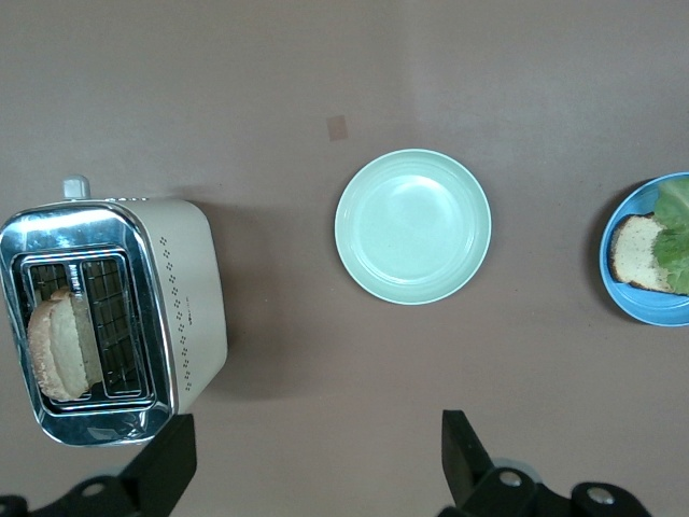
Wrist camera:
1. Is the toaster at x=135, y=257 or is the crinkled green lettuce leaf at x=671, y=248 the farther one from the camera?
The crinkled green lettuce leaf
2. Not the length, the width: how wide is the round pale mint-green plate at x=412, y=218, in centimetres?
19.9 cm
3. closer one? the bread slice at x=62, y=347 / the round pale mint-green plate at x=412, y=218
The bread slice
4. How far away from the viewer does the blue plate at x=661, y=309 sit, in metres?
0.549 m
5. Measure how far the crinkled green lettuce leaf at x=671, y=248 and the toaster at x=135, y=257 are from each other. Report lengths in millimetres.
616 mm
